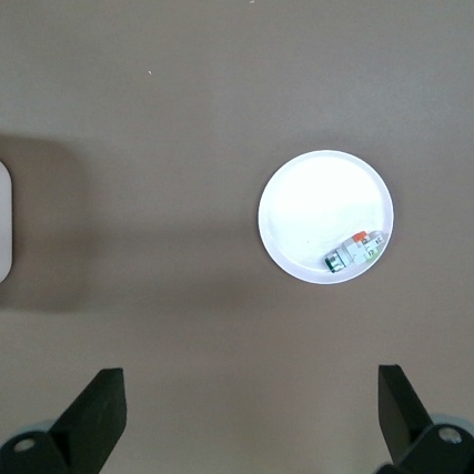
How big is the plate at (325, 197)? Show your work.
True span ≈ 18.5 cm
Opposite edges: (259, 217), (393, 217)
Apparent span = 393 − 259 = 134 px
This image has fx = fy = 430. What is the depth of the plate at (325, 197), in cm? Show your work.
Distance = focal length × true span / apparent span = 430 × 18.5 / 134 = 59.4 cm
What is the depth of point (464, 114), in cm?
58.2
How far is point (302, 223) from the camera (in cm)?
60.5
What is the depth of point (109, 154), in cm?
60.2
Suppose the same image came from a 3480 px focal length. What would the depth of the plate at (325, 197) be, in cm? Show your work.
Distance = focal length × true span / apparent span = 3480 × 18.5 / 134 = 480.4 cm
